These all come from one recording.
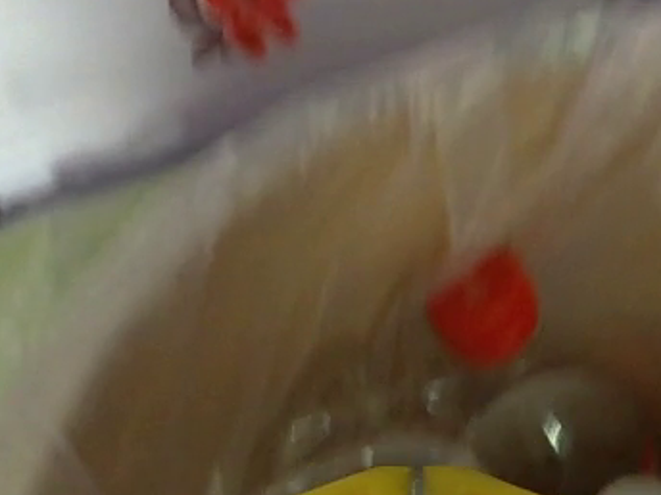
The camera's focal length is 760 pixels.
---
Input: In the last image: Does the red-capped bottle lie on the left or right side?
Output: right
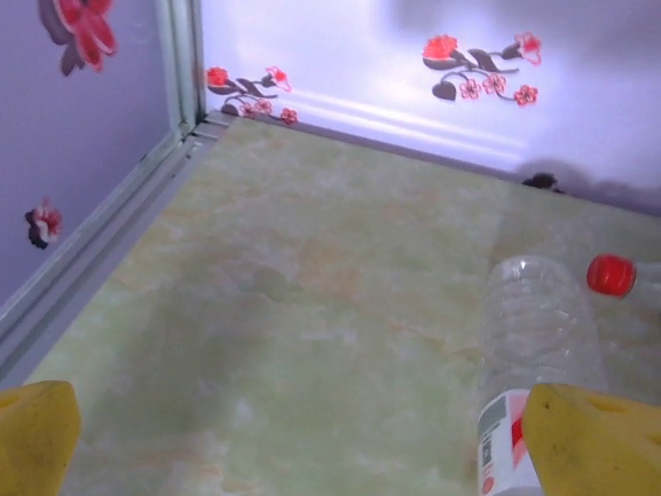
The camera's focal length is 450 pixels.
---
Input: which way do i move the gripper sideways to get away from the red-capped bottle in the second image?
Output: left
